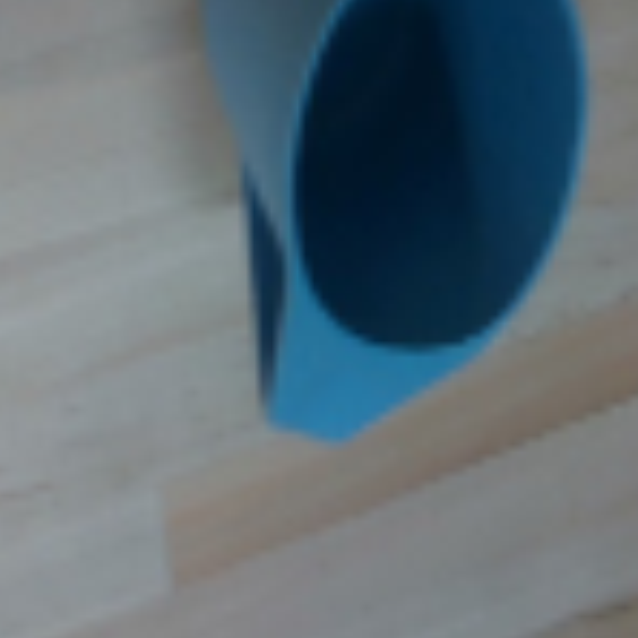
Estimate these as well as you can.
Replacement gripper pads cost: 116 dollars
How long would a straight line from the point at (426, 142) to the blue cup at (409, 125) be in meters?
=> 0.012 meters
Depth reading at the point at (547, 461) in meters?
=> 0.438 meters
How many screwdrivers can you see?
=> I can see no screwdrivers.
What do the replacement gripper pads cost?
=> 116 dollars
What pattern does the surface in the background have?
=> Wood grain with plank seams
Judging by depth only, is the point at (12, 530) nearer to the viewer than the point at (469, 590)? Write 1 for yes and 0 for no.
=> 1
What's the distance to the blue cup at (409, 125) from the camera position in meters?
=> 0.342 meters
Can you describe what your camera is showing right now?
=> A blue, hollow object with a rounded opening and a dark interior extends in from the top of the view. Beneath it is a pale surface that looks like wood, with planks running diagonally. The picture is rather blurry.
